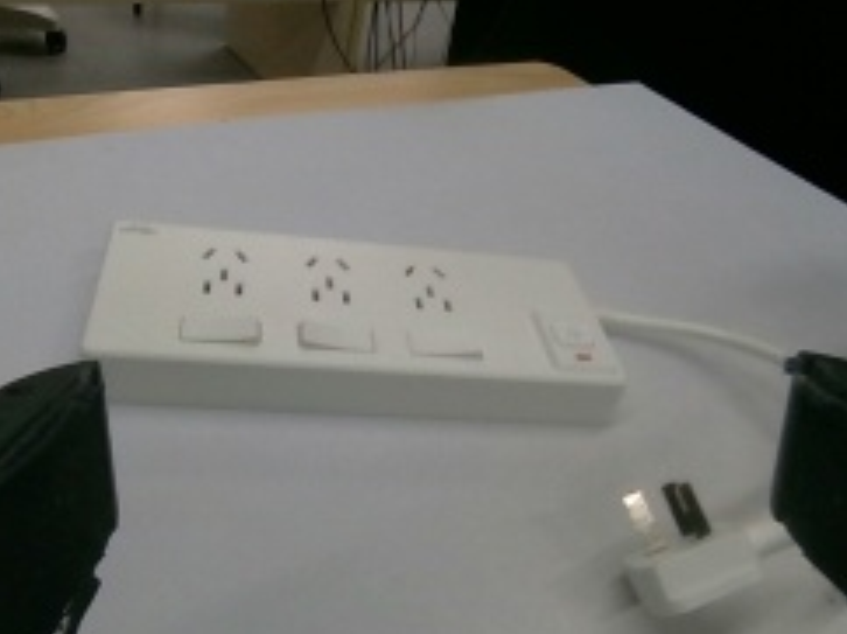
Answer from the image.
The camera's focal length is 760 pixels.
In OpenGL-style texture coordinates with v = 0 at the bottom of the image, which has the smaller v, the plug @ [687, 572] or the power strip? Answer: the plug
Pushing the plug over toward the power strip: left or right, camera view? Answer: left
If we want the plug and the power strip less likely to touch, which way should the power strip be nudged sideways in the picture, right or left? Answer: left
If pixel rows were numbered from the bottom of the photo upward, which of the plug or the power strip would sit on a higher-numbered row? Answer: the power strip
